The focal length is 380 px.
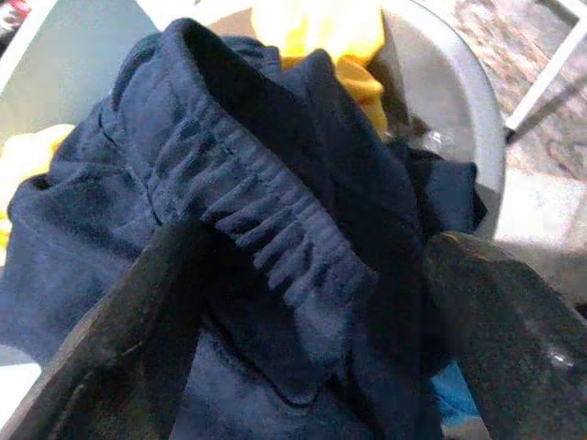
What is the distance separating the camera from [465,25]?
92.7 centimetres

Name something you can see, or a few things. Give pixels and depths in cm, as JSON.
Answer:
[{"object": "dark navy garment", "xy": [266, 229], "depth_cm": 9.2}]

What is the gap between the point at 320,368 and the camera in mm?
95

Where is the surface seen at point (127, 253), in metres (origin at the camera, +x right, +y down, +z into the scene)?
(-0.049, 0.009, 0.108)

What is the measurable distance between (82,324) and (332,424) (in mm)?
71

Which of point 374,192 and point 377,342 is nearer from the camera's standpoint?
point 377,342

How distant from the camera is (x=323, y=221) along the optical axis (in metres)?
0.086

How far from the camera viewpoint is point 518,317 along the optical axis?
0.062 meters

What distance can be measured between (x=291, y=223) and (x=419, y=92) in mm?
217

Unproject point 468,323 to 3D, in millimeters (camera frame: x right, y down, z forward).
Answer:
(35, 21, 78)

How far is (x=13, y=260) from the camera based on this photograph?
11.9cm

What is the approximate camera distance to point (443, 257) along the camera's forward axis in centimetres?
8.8

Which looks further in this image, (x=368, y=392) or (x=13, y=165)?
(x=13, y=165)

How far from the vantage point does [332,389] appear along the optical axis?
10.5cm

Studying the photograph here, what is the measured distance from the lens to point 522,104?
772 mm

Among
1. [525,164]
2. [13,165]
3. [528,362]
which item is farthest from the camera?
[525,164]

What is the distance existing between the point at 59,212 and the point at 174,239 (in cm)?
5.5

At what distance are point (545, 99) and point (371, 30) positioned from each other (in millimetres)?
722
